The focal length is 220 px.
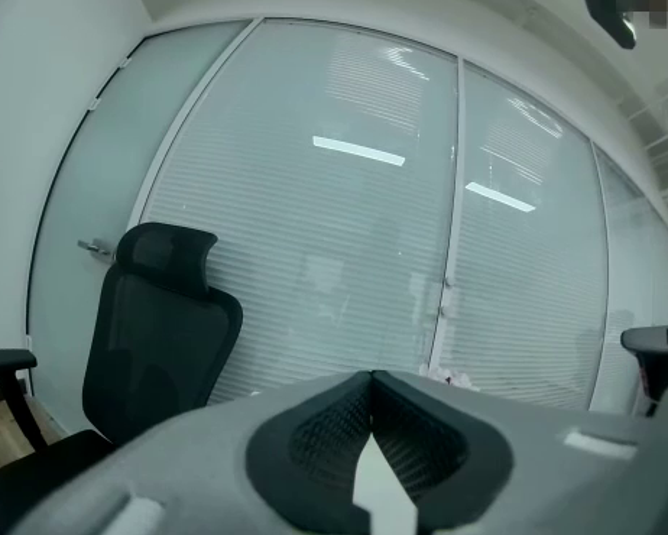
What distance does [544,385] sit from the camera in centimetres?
59.1

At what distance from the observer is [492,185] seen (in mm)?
681

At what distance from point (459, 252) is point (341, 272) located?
1.307 feet

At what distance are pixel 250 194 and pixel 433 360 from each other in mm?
786

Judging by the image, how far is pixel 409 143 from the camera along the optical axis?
700mm

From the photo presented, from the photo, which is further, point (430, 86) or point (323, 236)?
point (430, 86)

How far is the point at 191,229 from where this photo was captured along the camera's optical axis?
581 millimetres

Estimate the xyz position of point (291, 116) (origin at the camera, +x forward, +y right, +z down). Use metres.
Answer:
(0.713, -0.172, -0.547)

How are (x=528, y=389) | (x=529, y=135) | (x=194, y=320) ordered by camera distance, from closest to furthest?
1. (x=194, y=320)
2. (x=528, y=389)
3. (x=529, y=135)

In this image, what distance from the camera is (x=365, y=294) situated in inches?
25.49

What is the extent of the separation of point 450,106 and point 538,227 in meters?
0.65

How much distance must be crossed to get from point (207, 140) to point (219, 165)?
5.22 inches

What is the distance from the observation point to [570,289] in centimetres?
63.2

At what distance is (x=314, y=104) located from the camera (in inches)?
28.28

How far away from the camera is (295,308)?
645 millimetres

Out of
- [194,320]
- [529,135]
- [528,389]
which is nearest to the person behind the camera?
[194,320]

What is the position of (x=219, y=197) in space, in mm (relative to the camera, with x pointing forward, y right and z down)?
(684, -383, -227)

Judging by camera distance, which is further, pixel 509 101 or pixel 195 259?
pixel 509 101

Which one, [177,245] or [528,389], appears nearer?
[177,245]

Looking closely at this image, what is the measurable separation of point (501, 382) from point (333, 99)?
4.108 ft

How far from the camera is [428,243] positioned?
660 mm

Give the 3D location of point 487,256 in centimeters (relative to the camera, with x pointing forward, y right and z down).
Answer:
(65.0, 54.0, -4.0)

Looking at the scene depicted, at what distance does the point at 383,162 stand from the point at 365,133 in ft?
0.44
